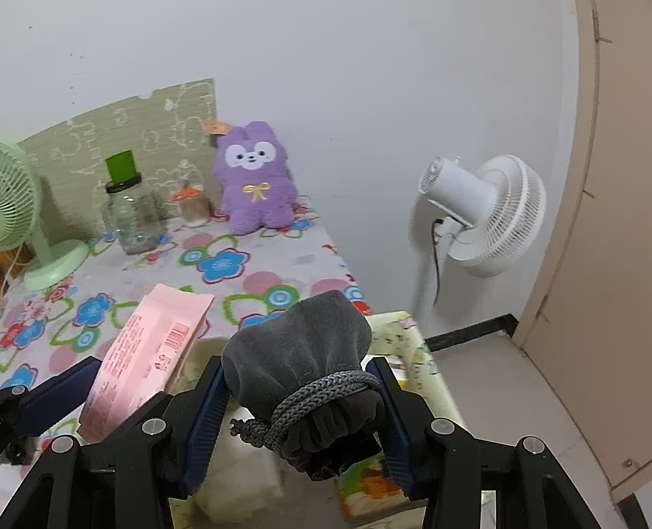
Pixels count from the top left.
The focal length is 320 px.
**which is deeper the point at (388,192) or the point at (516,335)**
The point at (516,335)

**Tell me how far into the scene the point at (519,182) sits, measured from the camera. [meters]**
0.546 m

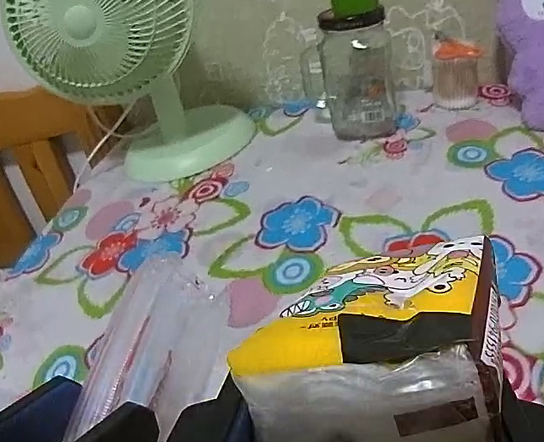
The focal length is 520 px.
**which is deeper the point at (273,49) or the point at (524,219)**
The point at (273,49)

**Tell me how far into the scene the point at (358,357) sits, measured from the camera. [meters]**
0.085 m

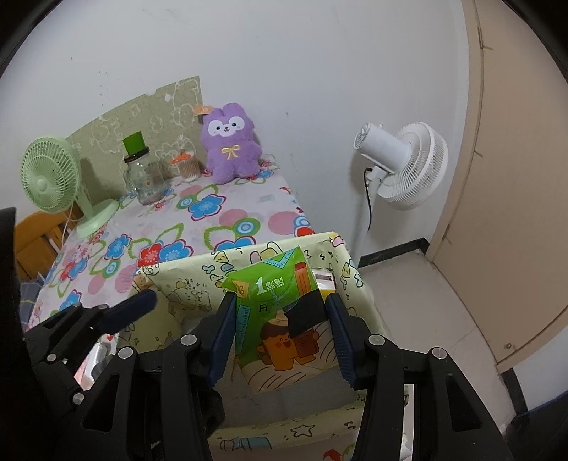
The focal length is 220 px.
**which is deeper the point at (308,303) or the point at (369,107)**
The point at (369,107)

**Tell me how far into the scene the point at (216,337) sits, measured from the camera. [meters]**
0.079 m

